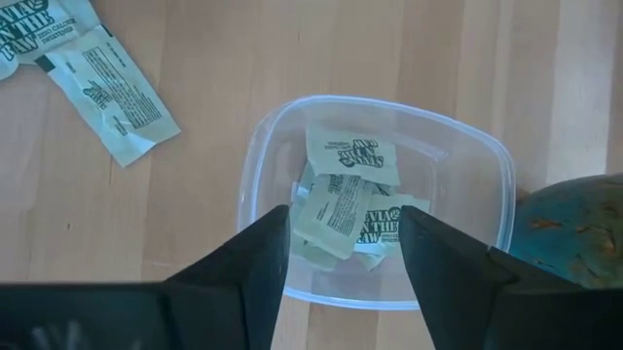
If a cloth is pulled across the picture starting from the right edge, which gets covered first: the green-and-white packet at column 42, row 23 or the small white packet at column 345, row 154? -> The small white packet
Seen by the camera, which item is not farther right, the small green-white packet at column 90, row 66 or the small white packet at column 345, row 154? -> The small green-white packet
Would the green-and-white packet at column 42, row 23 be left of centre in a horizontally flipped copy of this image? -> No
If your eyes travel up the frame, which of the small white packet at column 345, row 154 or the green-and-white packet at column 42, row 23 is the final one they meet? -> The green-and-white packet
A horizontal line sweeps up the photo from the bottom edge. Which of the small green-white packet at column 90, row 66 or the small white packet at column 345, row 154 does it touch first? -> The small white packet
